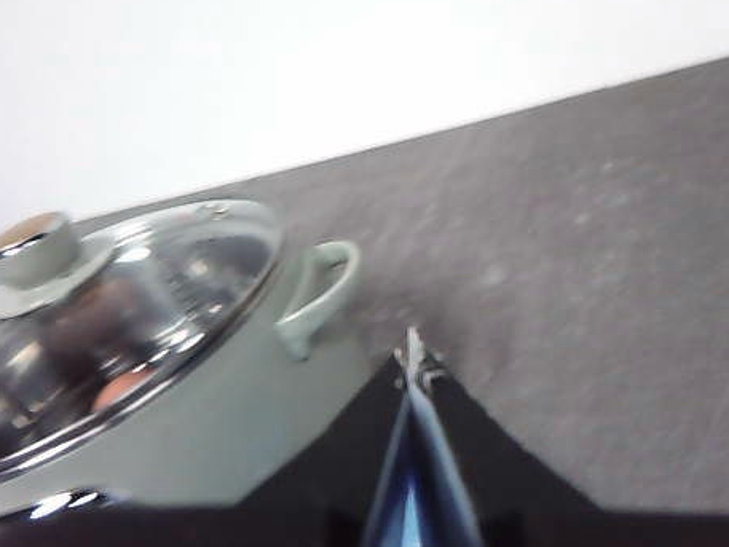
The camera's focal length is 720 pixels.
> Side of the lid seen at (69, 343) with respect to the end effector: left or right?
I'd say left.
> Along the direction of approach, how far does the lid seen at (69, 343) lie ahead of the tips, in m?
Roughly 0.282 m ahead of the tips.
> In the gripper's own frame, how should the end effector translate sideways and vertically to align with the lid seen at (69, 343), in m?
Move the gripper 0.215 m to the left and 0.158 m down.
